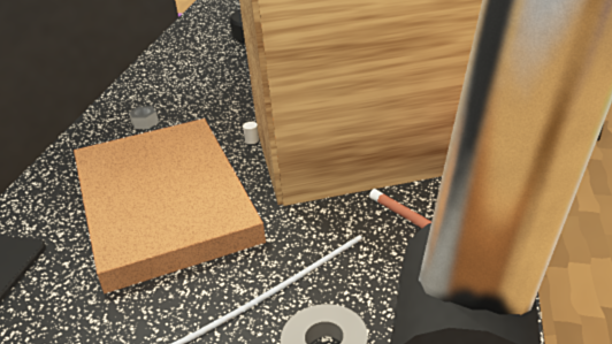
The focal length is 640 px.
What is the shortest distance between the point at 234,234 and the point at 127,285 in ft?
0.362

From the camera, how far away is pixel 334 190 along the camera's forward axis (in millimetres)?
706

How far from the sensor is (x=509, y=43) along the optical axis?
8.59 inches

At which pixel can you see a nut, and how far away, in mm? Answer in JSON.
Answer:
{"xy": [144, 117], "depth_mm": 859}

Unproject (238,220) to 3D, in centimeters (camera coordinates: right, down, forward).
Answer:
(-6.7, 4.9, 64.5)

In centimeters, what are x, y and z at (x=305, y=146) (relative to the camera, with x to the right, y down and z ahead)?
(0.0, -2.6, 66.7)

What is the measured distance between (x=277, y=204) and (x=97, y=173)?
20.9cm

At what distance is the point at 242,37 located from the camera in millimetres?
1080

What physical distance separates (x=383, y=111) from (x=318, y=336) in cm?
24.7

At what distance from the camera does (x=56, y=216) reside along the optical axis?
2.362 feet

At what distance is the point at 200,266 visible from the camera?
633 mm

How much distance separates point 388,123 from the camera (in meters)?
0.672

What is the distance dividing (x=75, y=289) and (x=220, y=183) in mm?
179

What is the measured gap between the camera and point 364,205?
692 mm

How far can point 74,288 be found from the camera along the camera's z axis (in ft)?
2.043
